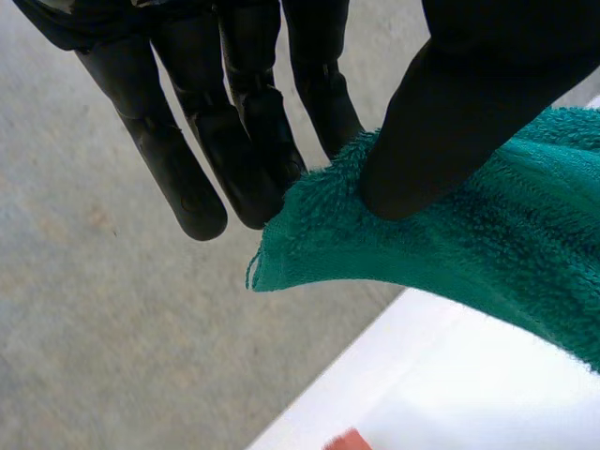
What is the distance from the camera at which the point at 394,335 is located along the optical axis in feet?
1.727

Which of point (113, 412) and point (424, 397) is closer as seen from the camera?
point (424, 397)

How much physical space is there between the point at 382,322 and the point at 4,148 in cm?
61.3

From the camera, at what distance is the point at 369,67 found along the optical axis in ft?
2.125

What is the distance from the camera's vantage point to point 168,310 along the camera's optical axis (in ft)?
1.798

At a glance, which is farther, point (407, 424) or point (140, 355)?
point (140, 355)

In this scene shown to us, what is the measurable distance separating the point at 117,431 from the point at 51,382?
0.115 m

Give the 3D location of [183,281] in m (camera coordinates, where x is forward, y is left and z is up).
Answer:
(0.556, 0.178, -0.081)

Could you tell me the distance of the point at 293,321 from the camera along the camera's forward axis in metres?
0.590

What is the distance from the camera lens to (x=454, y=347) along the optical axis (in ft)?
1.342

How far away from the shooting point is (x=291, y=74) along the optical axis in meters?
0.614

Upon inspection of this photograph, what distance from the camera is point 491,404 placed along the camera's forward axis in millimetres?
312

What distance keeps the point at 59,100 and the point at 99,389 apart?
0.422 m

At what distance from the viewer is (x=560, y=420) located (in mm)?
261

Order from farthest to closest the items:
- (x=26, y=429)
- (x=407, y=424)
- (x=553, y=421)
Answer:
(x=26, y=429)
(x=407, y=424)
(x=553, y=421)

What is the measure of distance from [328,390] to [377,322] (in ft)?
0.458

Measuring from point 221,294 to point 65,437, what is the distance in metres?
0.286

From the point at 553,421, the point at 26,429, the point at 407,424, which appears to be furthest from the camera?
the point at 26,429

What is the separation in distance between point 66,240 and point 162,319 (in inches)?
6.98

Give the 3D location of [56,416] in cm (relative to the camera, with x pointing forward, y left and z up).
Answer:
(50.7, 34.0, -26.2)

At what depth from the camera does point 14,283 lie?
19.87 inches

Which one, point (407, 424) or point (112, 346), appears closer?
point (407, 424)

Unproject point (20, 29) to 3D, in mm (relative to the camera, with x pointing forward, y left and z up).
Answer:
(526, 404, 286)
